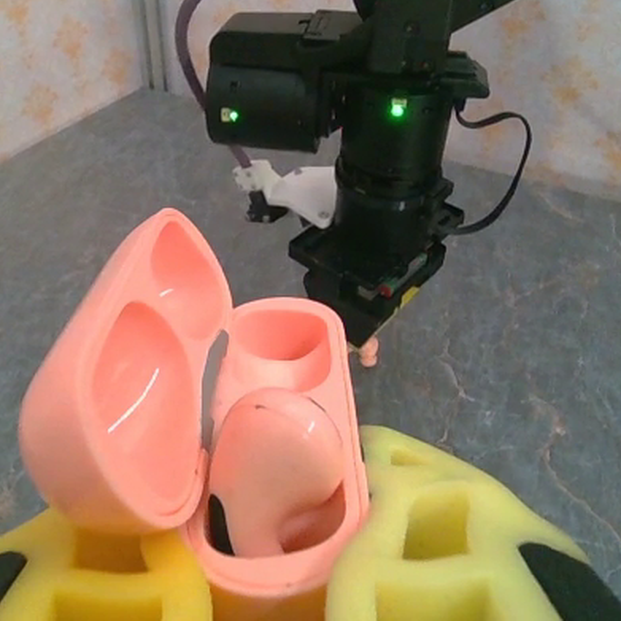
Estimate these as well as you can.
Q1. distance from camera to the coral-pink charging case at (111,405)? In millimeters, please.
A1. I'd say 68 millimeters.

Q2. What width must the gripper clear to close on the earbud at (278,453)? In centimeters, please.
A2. Approximately 1.7 centimeters.

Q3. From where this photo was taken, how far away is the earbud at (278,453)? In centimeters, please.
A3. 7.1 centimeters, roughly.

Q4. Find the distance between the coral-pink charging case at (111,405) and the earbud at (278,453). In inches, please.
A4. It comes to 0.8 inches.

